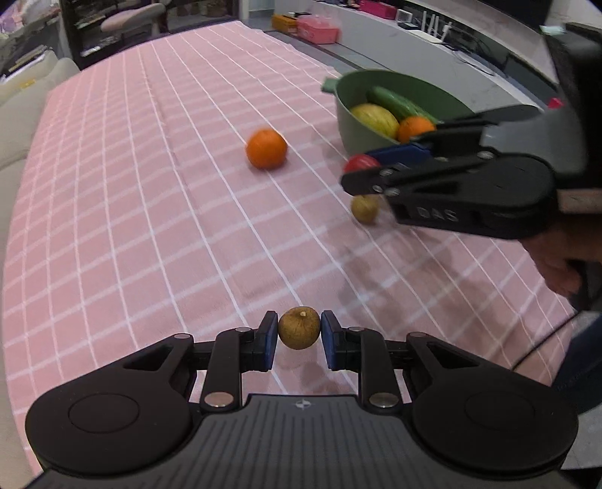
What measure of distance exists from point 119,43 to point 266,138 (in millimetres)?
2538

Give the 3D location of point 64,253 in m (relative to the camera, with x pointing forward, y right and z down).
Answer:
(0.229, -0.264, 0.002)

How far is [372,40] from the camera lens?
4.716ft

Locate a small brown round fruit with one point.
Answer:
[299, 328]

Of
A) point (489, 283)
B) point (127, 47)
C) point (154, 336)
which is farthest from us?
point (127, 47)

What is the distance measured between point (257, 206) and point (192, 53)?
53.0cm

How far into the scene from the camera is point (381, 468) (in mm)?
40

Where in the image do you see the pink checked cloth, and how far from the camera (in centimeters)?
(151, 188), 27.9 centimeters

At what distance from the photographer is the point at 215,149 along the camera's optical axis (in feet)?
1.040

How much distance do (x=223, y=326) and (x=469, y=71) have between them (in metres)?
1.593

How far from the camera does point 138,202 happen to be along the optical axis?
26.8cm

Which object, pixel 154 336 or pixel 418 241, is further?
pixel 418 241

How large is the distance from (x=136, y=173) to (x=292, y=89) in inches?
11.07

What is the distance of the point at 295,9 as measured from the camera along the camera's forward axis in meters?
1.779

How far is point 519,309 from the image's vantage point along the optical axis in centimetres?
23.8

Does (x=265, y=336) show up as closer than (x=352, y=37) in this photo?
Yes

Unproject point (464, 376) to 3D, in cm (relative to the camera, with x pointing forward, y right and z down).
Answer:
(6.3, 4.5, 3.4)

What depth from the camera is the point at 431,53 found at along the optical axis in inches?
46.03

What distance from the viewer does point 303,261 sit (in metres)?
0.247
